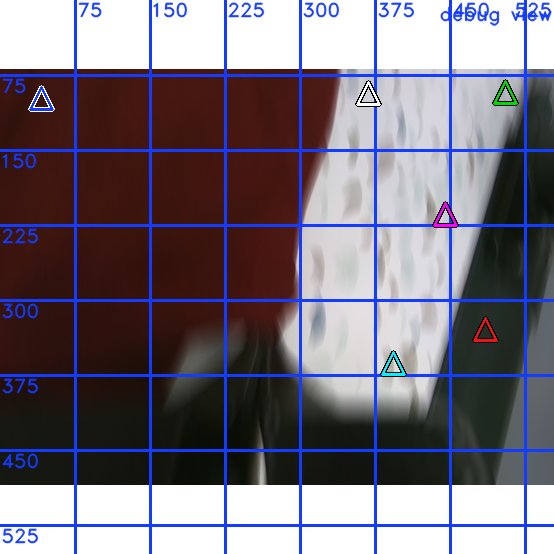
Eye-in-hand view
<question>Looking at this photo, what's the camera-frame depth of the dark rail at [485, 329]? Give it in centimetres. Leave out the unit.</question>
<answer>28.5</answer>
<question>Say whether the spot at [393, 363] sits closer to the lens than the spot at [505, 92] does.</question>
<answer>yes</answer>
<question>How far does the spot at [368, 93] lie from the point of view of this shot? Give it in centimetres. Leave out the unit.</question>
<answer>21.5</answer>
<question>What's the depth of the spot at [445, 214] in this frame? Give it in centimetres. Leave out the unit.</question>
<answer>26.0</answer>
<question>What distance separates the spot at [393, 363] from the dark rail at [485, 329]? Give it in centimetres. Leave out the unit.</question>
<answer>11.4</answer>
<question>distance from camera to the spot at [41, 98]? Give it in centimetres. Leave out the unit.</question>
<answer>11.6</answer>
